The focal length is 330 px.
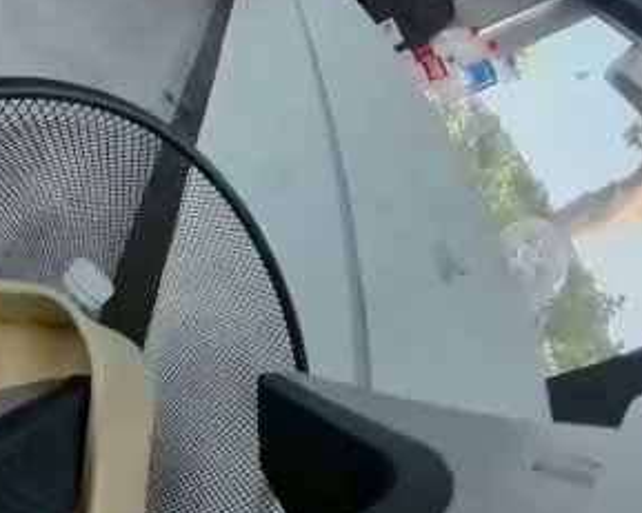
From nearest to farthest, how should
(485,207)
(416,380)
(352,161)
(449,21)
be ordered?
1. (416,380)
2. (485,207)
3. (352,161)
4. (449,21)

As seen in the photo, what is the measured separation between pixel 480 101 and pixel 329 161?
0.599m

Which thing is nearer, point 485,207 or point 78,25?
point 485,207

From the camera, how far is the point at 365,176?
288 millimetres

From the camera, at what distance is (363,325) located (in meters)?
0.226

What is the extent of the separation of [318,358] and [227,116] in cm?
37.9

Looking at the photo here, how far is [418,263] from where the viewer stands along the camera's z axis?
23.2 centimetres

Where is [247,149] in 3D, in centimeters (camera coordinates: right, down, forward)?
(-8.2, -12.8, 38.3)

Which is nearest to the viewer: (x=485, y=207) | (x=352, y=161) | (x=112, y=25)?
(x=485, y=207)

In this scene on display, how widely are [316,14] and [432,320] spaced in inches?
21.27

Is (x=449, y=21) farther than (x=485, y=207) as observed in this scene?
Yes

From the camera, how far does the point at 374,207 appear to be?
26.9 centimetres

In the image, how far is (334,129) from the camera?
1.098ft

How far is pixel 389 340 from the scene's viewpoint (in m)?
0.215

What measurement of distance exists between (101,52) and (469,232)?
57.2 cm

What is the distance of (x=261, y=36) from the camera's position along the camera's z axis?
57.4cm

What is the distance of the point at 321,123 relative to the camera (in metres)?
0.349

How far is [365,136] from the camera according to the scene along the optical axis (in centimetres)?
31.1

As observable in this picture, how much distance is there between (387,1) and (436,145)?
0.682 m

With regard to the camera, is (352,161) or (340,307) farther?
(352,161)

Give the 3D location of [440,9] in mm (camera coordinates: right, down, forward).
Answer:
(338, -570, 736)

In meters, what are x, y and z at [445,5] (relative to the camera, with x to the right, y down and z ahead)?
(0.351, -0.579, 0.731)

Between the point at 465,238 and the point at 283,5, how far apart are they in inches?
26.05
